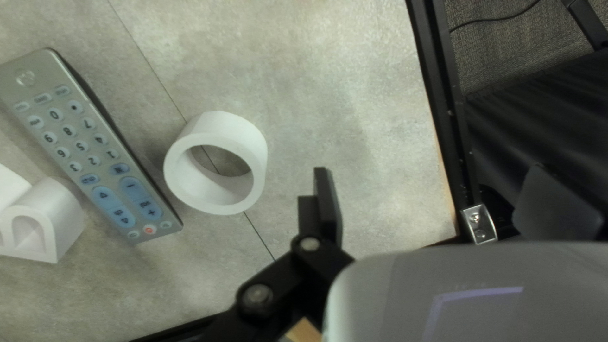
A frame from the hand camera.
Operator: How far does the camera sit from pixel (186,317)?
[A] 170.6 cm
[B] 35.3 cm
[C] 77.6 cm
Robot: B
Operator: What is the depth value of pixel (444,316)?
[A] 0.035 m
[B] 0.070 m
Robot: B
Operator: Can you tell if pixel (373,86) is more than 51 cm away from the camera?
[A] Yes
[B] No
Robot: B
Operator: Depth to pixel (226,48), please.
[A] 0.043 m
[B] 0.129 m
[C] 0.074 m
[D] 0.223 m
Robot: D
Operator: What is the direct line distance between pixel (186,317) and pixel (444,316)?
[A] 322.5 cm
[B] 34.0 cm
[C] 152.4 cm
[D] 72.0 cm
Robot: B
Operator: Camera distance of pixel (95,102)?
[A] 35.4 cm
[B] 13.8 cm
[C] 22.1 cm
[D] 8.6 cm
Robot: C
